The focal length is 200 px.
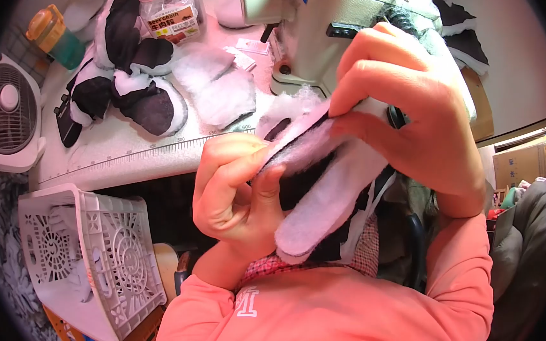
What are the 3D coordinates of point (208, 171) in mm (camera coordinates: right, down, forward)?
(-42, 1, 124)

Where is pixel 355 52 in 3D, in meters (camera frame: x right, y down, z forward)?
(0.045, -0.064, 0.086)

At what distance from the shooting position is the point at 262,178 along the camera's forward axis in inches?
4.66

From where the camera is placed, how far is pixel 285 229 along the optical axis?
0.131 metres

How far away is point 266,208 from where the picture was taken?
13.0 cm

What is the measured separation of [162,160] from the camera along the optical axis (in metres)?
0.263

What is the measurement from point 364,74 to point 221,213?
0.377ft

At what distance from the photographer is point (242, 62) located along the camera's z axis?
11.15 inches

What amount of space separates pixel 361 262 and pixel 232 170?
1.238 feet

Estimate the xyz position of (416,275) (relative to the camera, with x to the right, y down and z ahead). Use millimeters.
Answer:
(361, 272, 344)

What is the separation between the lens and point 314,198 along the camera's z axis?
0.134 metres

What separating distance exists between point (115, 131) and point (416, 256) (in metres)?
0.684

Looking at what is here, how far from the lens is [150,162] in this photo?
262 mm

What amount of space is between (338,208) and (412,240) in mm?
393

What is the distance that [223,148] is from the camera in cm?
12.5

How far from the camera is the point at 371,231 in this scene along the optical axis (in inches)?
16.17
